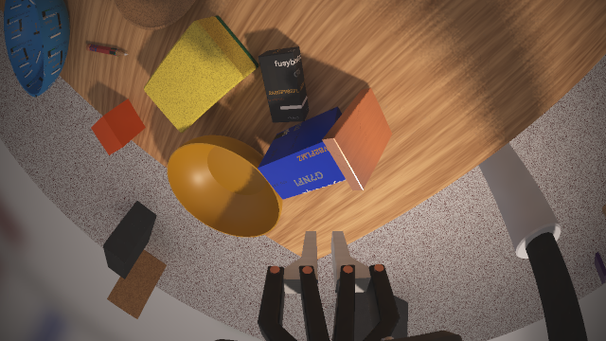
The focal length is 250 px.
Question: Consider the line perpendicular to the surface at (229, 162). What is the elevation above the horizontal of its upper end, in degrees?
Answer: 90°

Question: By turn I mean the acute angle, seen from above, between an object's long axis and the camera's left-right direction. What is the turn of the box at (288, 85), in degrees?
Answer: 82°

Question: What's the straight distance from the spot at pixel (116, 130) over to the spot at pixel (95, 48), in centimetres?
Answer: 12.0 centimeters

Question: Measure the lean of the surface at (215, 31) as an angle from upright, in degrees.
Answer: 0°

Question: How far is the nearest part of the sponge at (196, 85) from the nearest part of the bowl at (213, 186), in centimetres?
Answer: 1.0 centimeters

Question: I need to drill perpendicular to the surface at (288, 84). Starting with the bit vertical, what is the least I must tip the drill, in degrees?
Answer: 0°

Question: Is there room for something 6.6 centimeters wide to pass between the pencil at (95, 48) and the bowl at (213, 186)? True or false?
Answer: true

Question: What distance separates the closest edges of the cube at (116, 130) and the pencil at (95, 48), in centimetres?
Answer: 6.3 centimeters

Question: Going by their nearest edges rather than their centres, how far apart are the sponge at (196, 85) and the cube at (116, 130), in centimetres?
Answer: 8.5 centimeters

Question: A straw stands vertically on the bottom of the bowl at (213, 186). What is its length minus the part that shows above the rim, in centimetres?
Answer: 4.8 centimeters

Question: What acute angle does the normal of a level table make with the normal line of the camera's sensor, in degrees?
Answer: 40°

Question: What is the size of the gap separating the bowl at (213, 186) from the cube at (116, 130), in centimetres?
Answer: 8.0 centimeters

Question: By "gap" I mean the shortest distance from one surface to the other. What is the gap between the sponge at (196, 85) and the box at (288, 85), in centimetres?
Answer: 1.1 centimeters

